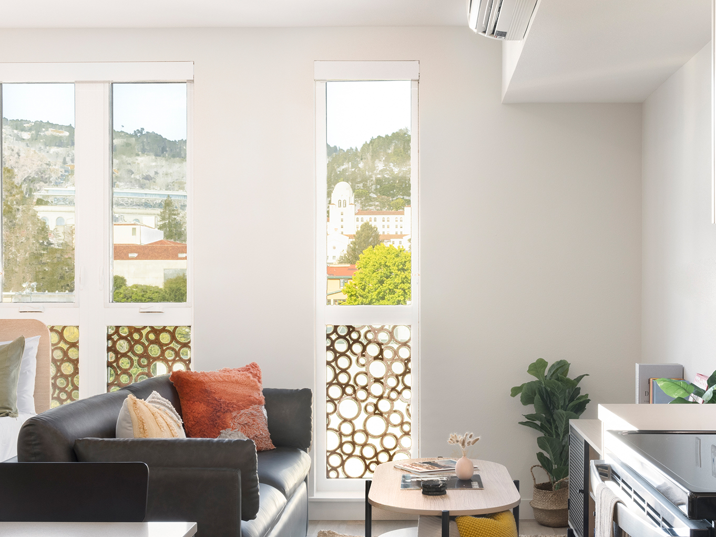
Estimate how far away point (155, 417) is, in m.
2.979
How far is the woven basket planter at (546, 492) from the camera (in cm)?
427.0
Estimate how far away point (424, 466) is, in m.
3.355
